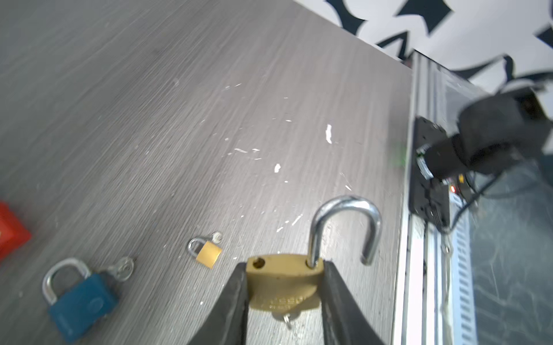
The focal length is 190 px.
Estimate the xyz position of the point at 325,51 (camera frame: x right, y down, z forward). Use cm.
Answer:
(8.6, -22.2, 40.6)

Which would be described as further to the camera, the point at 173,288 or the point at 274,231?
the point at 274,231

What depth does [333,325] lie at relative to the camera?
0.071 meters

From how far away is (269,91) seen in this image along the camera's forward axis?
0.328 metres

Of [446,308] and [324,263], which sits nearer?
[324,263]

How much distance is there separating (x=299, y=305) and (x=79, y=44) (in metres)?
0.404

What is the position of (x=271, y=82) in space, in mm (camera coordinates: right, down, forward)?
(-21, -134, 337)

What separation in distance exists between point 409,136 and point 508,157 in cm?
15.3

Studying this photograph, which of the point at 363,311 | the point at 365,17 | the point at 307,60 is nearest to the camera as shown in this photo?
the point at 363,311

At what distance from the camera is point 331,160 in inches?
12.22

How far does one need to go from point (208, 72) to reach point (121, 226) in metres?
0.230

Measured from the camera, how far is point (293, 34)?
0.399 m

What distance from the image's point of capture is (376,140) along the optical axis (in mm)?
353

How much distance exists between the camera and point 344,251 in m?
0.263

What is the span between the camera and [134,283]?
194 mm

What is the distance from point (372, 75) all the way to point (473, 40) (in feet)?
0.850

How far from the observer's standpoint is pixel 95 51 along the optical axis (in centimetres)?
27.1
